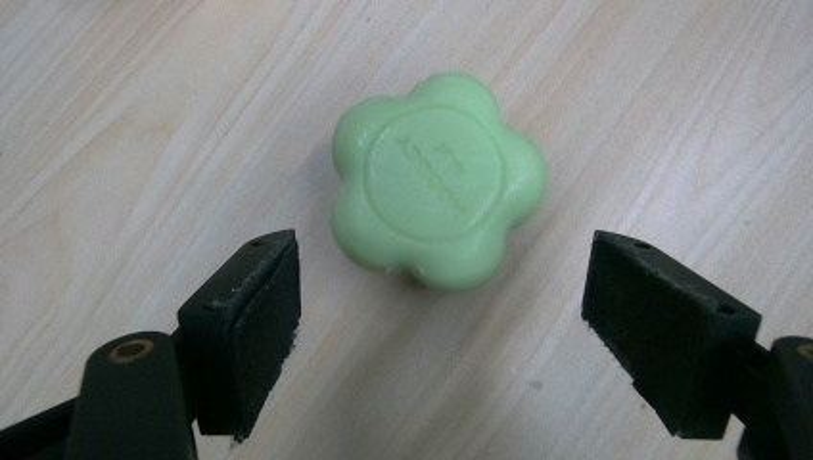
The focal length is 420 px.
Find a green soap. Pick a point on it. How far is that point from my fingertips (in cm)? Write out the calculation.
Where the fingertips would meet: pixel (442, 257), depth ≈ 11.4 cm
Green soap: pixel (443, 173), depth ≈ 11.4 cm
Forward = object depth - fingertip depth = 11.4 - 11.4 = 0.0 cm
Right of the fingertips ≈ 0.1 cm
Down from the fingertips ≈ -2.3 cm
Distance = sqrt(forward^2 + right^2 + down^2) = sqrt(0.0^2 + 0.1^2 + (-2.3)^2) = 2.3 cm
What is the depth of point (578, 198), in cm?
14.8
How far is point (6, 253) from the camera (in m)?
0.153
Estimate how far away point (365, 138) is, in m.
0.116
